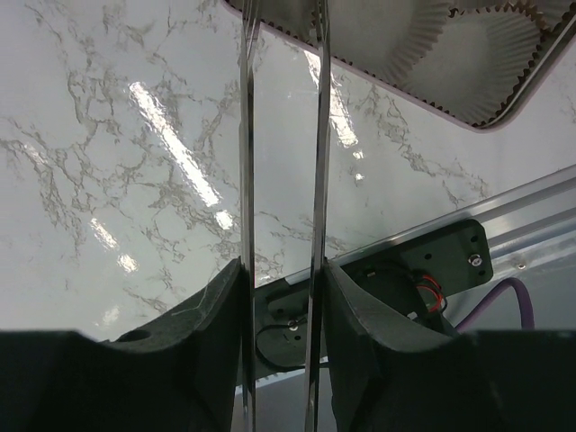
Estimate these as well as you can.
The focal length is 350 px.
closer to camera: the surface at column 481, row 221 or the surface at column 463, row 306?
=> The surface at column 481, row 221 is closer.
Could you estimate how far the surface at column 462, row 290 is from the camera?
=> Around 32.6 cm.
Given the surface at column 329, row 301 and the surface at column 140, row 225, return the one farther from the camera.
=> The surface at column 140, row 225 is further.
